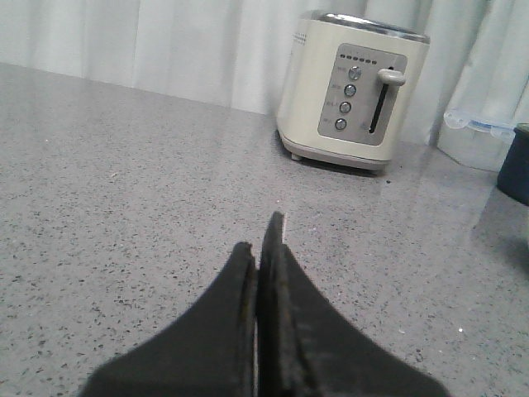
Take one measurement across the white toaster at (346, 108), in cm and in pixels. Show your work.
Physical size: about 16.7 cm
Edges: (334, 163), (366, 20)
Size in the image = sqrt((366 - 334)^2 + (163 - 20)^2) = 147 px
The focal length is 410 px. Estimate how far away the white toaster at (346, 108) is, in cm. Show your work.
Depth = focal length * physical size / size in the image = 410 * 16.7 / 147 = 46.6 cm
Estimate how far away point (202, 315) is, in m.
0.073
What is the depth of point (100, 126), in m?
0.514
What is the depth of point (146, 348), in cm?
6.1
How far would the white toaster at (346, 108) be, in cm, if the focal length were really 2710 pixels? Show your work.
Depth = focal length * physical size / size in the image = 2710 * 16.7 / 147 = 307.9 cm
